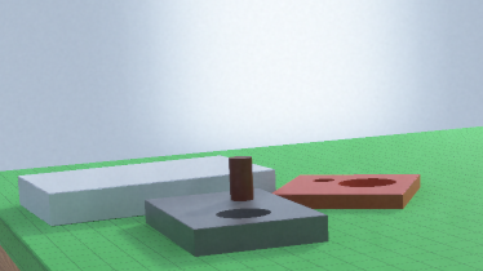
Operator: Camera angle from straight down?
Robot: 84°.
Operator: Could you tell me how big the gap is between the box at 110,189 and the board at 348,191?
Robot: 0.5 centimetres.
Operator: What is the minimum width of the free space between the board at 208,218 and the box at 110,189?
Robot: 3.2 centimetres.
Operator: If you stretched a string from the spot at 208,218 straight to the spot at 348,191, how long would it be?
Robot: 17.5 centimetres.
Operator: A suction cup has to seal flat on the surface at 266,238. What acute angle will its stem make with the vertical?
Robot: 90°.
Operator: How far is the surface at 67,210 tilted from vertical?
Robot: 0°.
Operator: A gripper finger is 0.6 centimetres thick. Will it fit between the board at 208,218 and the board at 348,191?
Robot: Yes.
